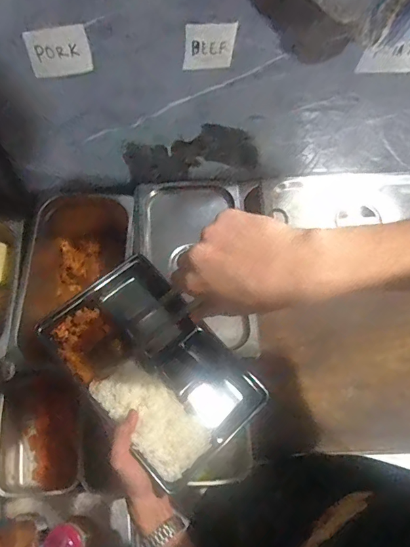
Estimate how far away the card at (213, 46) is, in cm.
51.0
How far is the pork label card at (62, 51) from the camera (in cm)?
51.0
